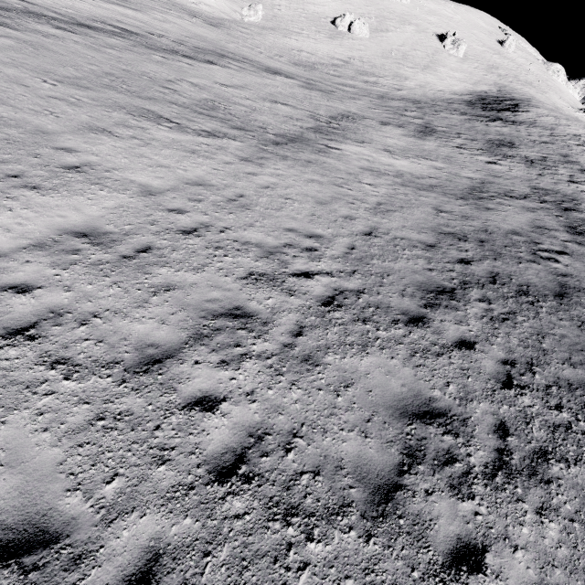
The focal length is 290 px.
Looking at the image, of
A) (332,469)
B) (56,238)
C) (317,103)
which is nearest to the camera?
(332,469)

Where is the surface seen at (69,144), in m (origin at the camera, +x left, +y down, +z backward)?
(6.97, -4.62, -9.16)

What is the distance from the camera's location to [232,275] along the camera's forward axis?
697cm

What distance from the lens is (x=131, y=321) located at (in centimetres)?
543

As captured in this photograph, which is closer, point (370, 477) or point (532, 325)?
point (370, 477)

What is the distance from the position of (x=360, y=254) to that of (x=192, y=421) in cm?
657

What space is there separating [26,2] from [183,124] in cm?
2004

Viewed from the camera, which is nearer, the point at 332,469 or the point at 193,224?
the point at 332,469

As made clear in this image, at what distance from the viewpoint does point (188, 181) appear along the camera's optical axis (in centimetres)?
976

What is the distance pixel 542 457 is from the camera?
198 inches

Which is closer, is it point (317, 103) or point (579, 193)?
point (579, 193)

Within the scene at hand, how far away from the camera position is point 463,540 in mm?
3920

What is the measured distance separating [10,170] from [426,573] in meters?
11.8

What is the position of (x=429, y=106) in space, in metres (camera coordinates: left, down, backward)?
(-17.52, -23.85, -37.50)

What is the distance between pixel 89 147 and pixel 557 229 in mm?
19244

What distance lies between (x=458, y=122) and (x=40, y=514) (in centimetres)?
4091

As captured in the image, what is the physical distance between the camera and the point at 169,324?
18.3 feet

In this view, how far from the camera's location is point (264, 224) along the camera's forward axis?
29.4 ft

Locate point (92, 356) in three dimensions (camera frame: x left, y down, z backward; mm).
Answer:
(3270, 1040, -4789)

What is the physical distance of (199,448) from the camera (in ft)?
13.7

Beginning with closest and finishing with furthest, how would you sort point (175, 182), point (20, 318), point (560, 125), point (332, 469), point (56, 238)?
point (332, 469) < point (20, 318) < point (56, 238) < point (175, 182) < point (560, 125)

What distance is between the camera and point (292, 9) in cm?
6075

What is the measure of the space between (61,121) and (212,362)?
35.2ft
